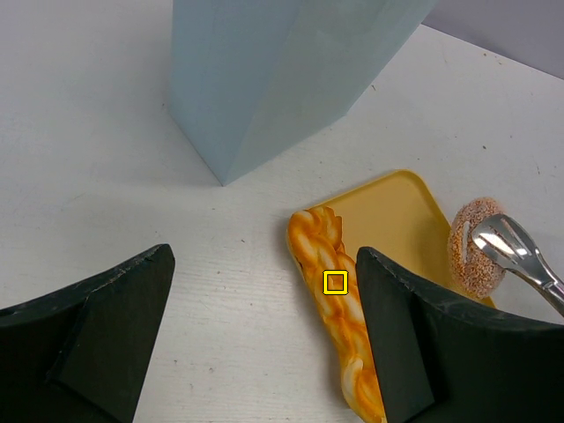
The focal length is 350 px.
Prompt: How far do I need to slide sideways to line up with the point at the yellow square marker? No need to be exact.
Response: 7 centimeters to the right

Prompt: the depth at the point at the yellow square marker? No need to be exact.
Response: 36 centimeters

